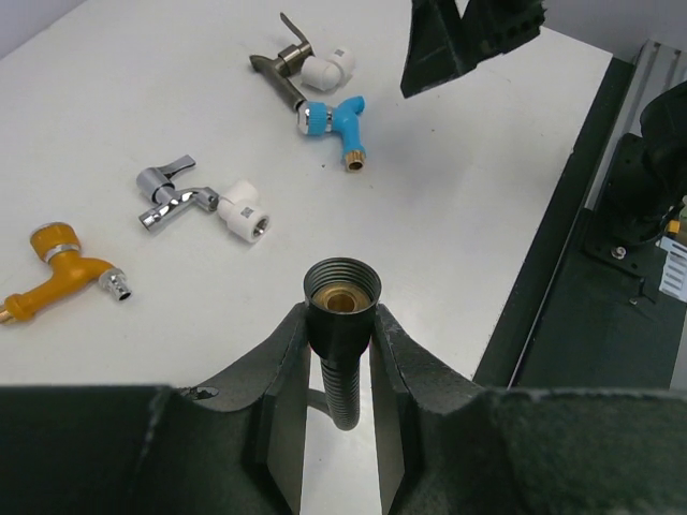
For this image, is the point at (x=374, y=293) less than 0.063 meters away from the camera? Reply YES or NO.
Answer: NO.
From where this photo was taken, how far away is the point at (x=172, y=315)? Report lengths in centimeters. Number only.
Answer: 41.2
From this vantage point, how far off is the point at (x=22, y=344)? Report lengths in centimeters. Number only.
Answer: 39.3
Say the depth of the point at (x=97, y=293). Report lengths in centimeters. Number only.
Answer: 41.8
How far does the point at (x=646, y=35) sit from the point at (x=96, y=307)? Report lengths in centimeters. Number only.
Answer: 82.2
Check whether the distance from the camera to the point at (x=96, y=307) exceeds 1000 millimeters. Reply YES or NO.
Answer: NO.
